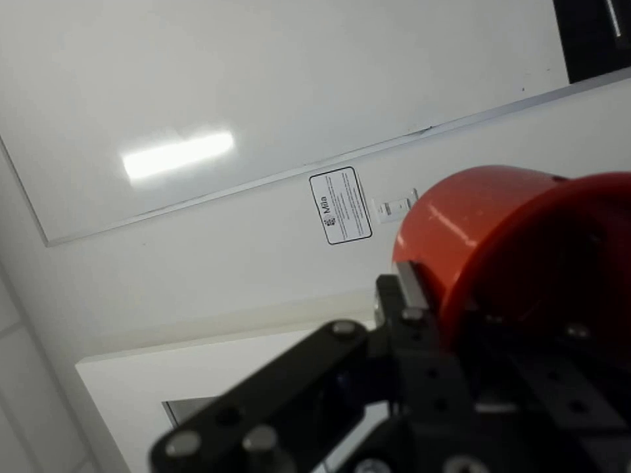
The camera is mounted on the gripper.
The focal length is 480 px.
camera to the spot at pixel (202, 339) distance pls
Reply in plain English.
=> The estimated depth of the spot at pixel (202, 339) from the camera is 237.2 cm.
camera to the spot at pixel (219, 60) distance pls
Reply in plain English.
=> The estimated depth of the spot at pixel (219, 60) from the camera is 181.5 cm.
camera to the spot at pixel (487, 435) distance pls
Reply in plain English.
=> The estimated depth of the spot at pixel (487, 435) from the camera is 7.7 cm.
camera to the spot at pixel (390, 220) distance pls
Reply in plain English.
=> The estimated depth of the spot at pixel (390, 220) from the camera is 184.2 cm.
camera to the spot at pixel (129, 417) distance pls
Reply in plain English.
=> The estimated depth of the spot at pixel (129, 417) from the camera is 274.9 cm.
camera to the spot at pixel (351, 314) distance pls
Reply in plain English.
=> The estimated depth of the spot at pixel (351, 314) from the camera is 206.3 cm.
